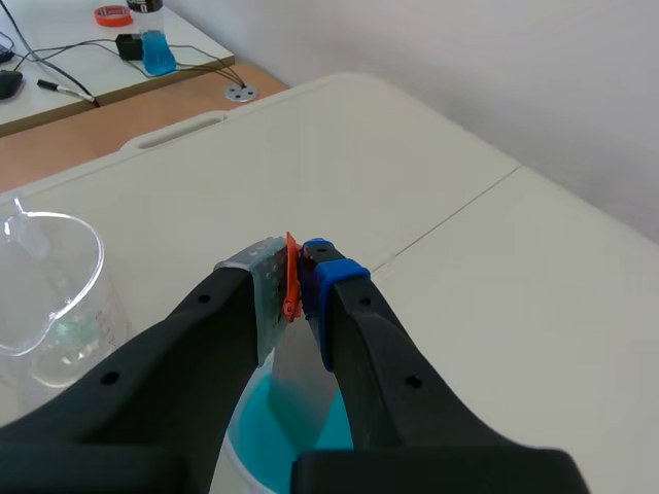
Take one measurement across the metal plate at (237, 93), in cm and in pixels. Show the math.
Real size ~ 7.5 cm
Edge pixels: (223, 93), (257, 93)
Size in the image = 257 - 223 = 34 px
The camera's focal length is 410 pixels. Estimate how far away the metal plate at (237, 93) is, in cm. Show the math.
Distance from the camera = focal length * real size / size in the image = 410 * 7.5 / 34 = 90.4 cm
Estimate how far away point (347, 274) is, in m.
0.101
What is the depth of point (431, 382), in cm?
6.6
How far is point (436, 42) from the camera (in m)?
0.600
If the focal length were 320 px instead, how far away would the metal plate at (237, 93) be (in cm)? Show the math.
Distance from the camera = focal length * real size / size in the image = 320 * 7.5 / 34 = 70.6 cm
